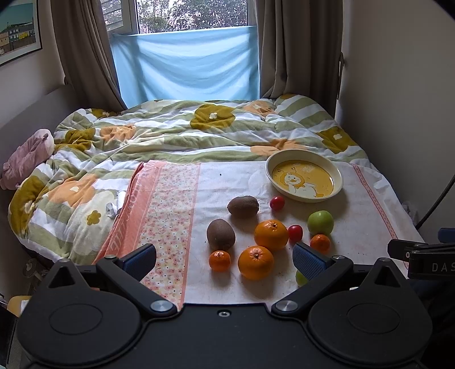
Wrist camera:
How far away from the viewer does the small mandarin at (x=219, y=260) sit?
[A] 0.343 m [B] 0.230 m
A
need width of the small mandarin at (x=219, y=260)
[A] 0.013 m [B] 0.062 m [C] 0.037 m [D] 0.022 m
C
